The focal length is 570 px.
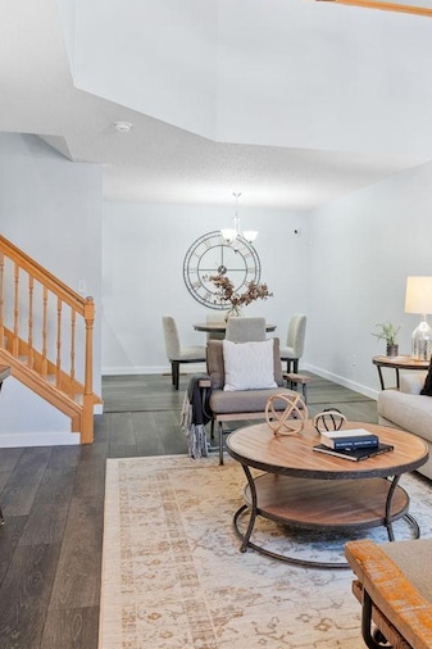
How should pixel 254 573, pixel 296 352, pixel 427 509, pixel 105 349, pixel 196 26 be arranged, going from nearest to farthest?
pixel 254 573
pixel 427 509
pixel 196 26
pixel 296 352
pixel 105 349

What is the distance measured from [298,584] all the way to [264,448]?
648mm

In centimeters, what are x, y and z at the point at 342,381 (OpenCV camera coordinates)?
(173, 76, 767)

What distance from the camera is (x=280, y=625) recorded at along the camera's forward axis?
2216 mm

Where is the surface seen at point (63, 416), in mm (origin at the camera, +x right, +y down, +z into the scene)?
(-1219, 732, 4800)

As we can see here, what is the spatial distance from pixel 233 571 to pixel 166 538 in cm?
50

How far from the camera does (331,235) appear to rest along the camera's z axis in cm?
806

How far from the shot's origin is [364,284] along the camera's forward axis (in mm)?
6974

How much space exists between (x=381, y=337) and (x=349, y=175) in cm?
180

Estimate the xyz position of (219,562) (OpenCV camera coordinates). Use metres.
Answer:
(0.03, 1.10, 2.73)

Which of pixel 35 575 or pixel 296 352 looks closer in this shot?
pixel 35 575

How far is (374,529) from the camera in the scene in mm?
3043

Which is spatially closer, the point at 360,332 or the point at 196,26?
the point at 196,26

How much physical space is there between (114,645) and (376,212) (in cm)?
557

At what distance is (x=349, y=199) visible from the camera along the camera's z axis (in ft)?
24.2

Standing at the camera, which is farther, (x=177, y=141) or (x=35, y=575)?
(x=177, y=141)

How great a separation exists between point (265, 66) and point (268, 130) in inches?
21.3

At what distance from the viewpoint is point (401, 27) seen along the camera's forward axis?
5069 millimetres

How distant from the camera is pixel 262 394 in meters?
4.53

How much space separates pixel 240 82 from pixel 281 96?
0.38m

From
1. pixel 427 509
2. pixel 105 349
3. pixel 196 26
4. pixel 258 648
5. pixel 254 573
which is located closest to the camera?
pixel 258 648

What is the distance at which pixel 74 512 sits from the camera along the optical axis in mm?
3397

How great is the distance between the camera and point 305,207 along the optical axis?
8612 millimetres
